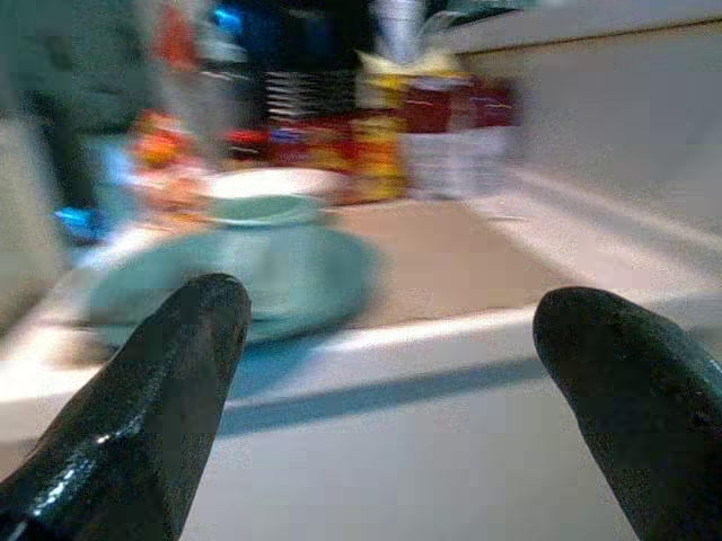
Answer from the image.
**Question:** In terms of depth, which comes first from the camera: the cup at [265, 231] or the plate at [328, 283]?
**Answer:** the cup

**Question:** The spot at [380, 273] — depth? A rough figure will do. Don't use digits.
**Answer:** forty-two centimetres

**Question:** What distance is the spot at [202, 197] from the camera at? A rough figure will do. Don't use digits.
**Answer:** sixty centimetres

**Question:** depth from camera for the spot at [333, 264]
A rough figure will do. Don't use digits.
**Answer:** forty centimetres

**Question:** Does the spot at [375, 493] appear deeper in the image than the spot at [580, 408]? Write 1 for yes and 0 for no.
**Answer:** 1

**Question:** Given 20 centimetres, is the spot at [94, 311] nearer the camera than that? Write 1 for yes and 0 for no.
**Answer:** 0

**Question:** Checking: how far is the spot at [650, 296] from my camera right now? A rough figure will do. Don't use digits.
**Answer:** thirty-five centimetres

